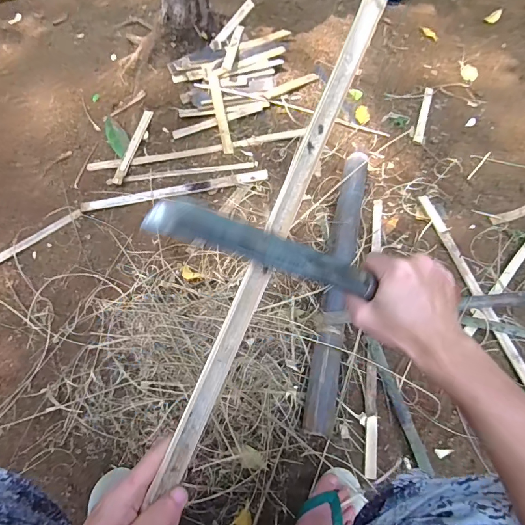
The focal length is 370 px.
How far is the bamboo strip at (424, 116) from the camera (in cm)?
117.7
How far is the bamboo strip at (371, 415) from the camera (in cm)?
80.9
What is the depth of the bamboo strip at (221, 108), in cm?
100.5
